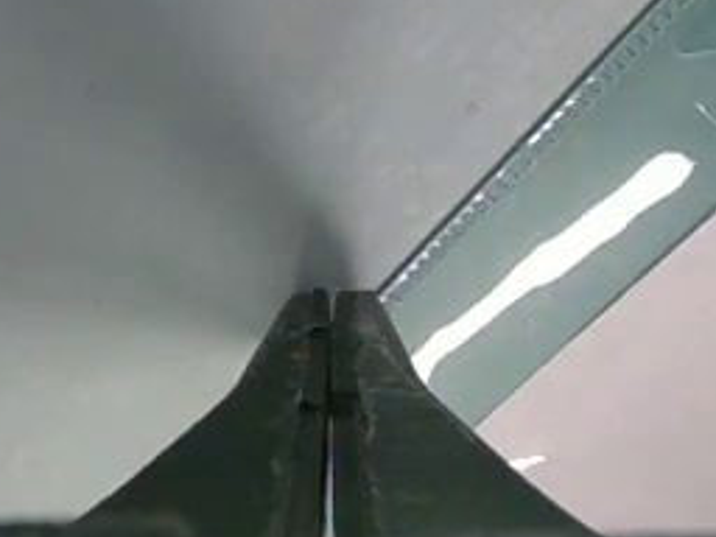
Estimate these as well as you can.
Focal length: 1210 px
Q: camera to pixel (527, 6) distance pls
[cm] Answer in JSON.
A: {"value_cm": 13.3}
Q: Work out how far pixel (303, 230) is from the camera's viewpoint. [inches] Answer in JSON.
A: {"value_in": 5.6}
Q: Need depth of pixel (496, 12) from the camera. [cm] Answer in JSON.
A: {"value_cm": 13.2}
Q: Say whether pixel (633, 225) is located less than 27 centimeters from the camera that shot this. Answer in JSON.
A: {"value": true}
